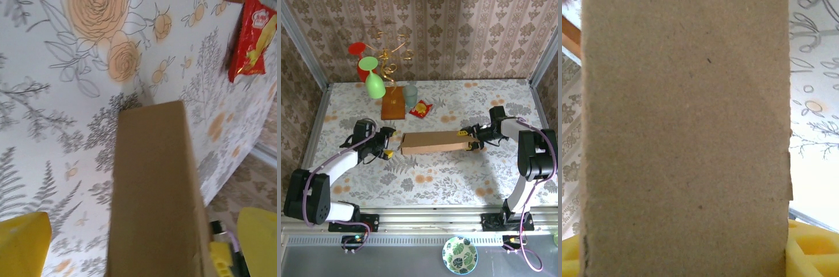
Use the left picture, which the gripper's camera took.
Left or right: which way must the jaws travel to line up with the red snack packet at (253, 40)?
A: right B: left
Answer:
A: right
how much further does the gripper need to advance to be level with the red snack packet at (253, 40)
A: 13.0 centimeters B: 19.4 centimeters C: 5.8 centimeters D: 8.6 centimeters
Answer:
B: 19.4 centimeters
